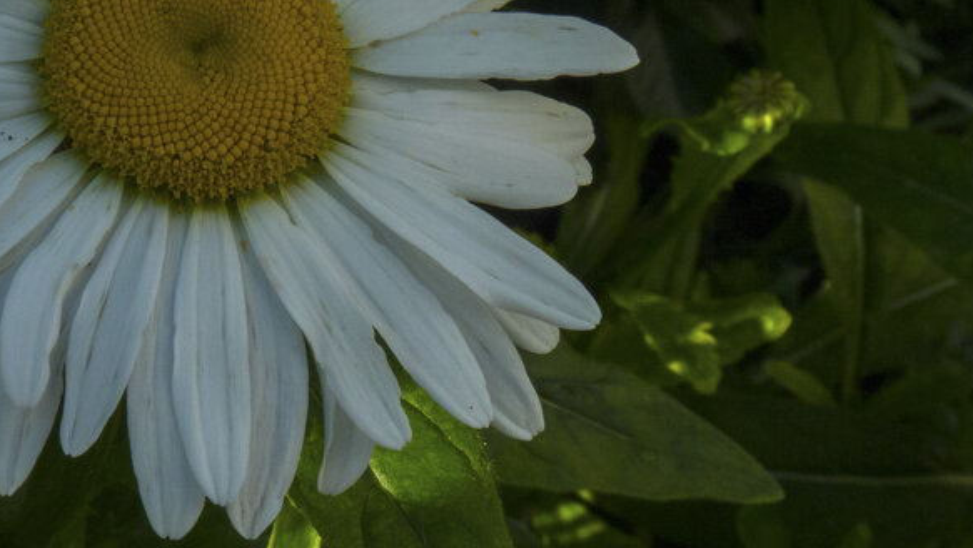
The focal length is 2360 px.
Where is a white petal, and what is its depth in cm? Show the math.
Pixel: (157, 413)
Edges: (164, 213), (164, 535)
Size in the image = 535 - 213 = 322 px
True size ~ 2.7 cm
Depth = focal length * true size / size in the image = 2360 * 2.7 / 322 = 19.8 cm
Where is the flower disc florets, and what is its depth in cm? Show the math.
Pixel: (194, 59)
Edges: (47, 22), (344, 94)
Size in the image = sqrt((344 - 47)**2 + (94 - 22)**2) = 306 px
True size ~ 2.6 cm
Depth = focal length * true size / size in the image = 2360 * 2.6 / 306 = 20.1 cm
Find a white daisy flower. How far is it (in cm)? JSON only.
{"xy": [172, 104], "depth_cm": 20.4}
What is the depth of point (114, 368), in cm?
19.4
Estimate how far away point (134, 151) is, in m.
0.204
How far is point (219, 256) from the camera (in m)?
0.204
